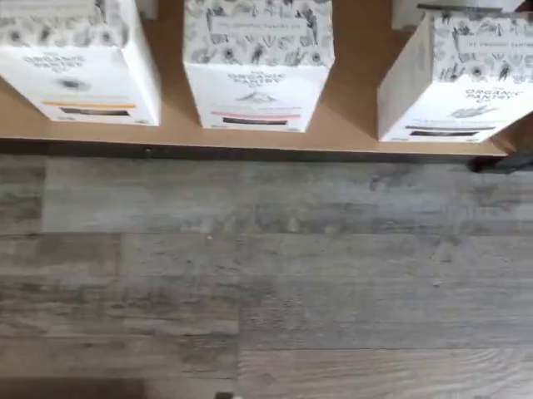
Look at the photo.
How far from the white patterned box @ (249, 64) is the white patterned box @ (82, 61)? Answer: 14 centimetres.
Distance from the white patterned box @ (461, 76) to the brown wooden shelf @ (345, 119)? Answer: 20 centimetres.
